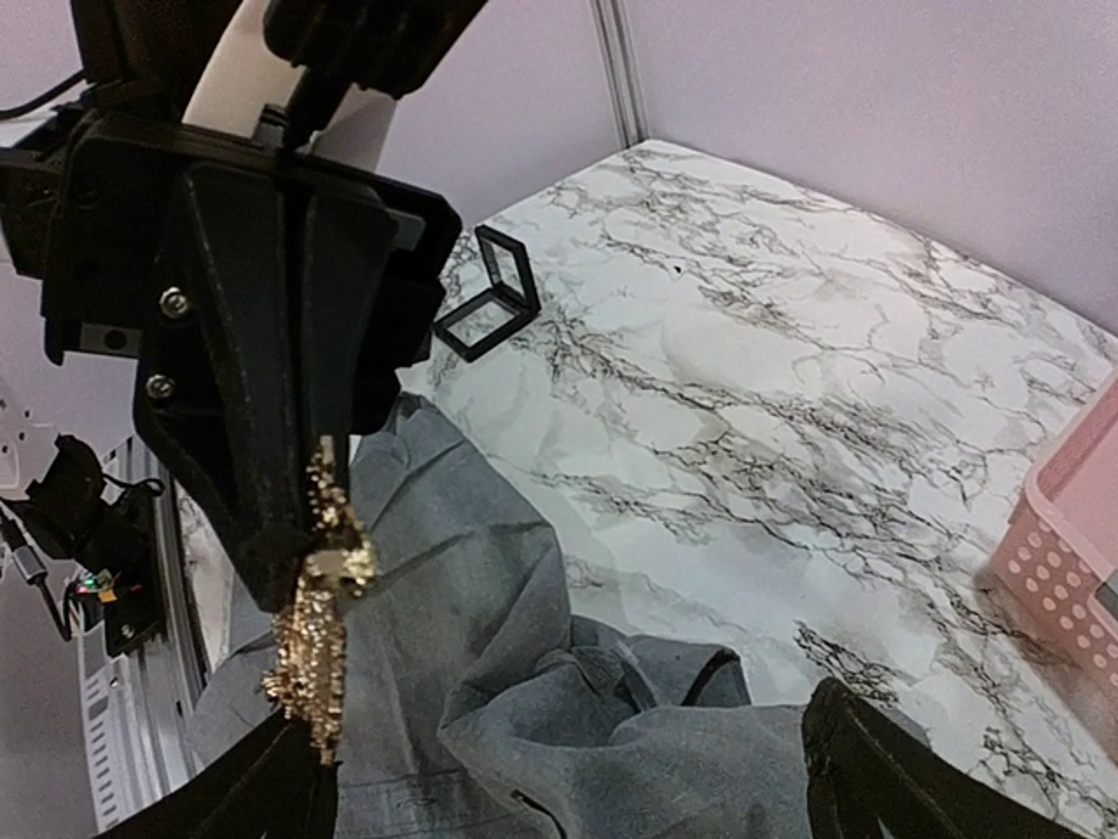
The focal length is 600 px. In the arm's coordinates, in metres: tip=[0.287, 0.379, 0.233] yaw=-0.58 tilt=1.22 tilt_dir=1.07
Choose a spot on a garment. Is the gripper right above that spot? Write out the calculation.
Garment: pixel (507, 715)
Going straight down, the gripper lands at: (623, 780)
Gap right in the image ≈ -0.038 m
Gap up in the image ≈ 0.027 m
Image right, in the arm's axes = (cos(yaw), sin(yaw)) = (cos(-0.58), sin(-0.58)) = (0.836, -0.548)
Image up, in the arm's axes = (-sin(yaw), cos(yaw)) = (0.548, 0.836)
Move = gap right · image right + gap up · image up = -0.038 · (0.836, -0.548) + 0.027 · (0.548, 0.836) = (-0.017, 0.043) m
Goal = tip + move = (0.287, 0.379) + (-0.017, 0.043) = (0.270, 0.422) m
Distance to move = √((-0.017)² + 0.043²) = 0.046 m
Lined up (within 0.02 m)? 0.046 ≥ 0.02, so no
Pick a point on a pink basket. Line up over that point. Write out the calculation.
Pink basket: pixel (1057, 551)
Going straight down, the gripper lands at: (623, 780)
Gap right in the image ≈ 0.206 m
Gap up in the image ≈ 0.072 m
Image right, in the arm's axes = (cos(yaw), sin(yaw)) = (cos(-0.58), sin(-0.58)) = (0.836, -0.548)
Image up, in the arm's axes = (-sin(yaw), cos(yaw)) = (0.548, 0.836)
Move = gap right · image right + gap up · image up = 0.206 · (0.836, -0.548) + 0.072 · (0.548, 0.836) = (0.212, -0.053) m
Goal = tip + move = (0.287, 0.379) + (0.212, -0.053) = (0.499, 0.326) m
Distance to move = √(0.212² + (-0.053)²) = 0.219 m
Lined up to begin with (within 0.02 m)? 0.219 ≥ 0.02, so no
